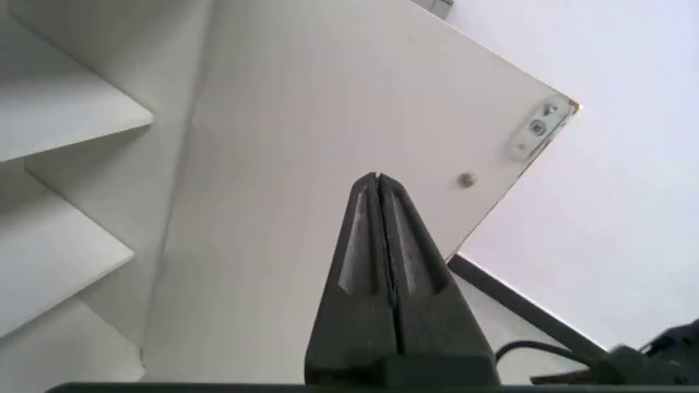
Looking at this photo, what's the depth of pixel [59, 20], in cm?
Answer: 34.0 cm
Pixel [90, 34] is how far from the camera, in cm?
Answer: 33.9 cm
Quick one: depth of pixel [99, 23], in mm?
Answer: 329 mm
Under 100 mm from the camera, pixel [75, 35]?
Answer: no
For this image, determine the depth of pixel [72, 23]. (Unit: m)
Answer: 0.338 m
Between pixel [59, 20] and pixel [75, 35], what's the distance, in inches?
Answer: 0.7 in
